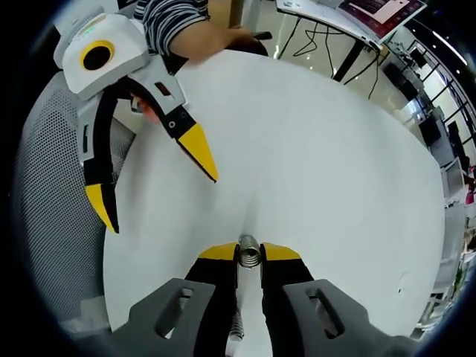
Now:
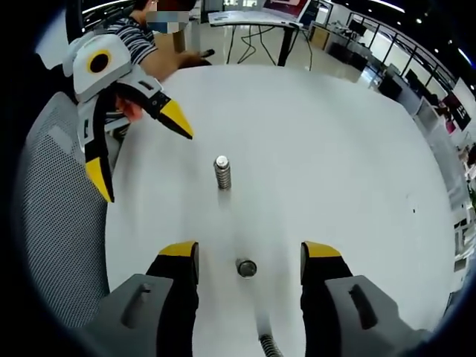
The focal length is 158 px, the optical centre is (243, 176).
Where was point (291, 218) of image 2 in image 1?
hidden
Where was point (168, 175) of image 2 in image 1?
[180, 203]
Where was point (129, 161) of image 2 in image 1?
[139, 163]
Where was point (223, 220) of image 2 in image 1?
hidden
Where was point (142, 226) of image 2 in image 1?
[144, 248]
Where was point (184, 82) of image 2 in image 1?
[226, 68]
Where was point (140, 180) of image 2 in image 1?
[147, 195]
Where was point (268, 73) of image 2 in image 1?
[328, 88]
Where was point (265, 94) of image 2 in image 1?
[319, 119]
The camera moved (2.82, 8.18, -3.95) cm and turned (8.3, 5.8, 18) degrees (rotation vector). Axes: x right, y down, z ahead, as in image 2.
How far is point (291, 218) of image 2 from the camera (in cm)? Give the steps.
Same point in image 1: hidden, so can't triangulate
Estimated depth ~ 18.2 cm
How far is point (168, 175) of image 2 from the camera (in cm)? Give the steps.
Same point in image 1: (180, 203)
Lens distortion: too large to triangulate
Estimated depth ~ 20.0 cm
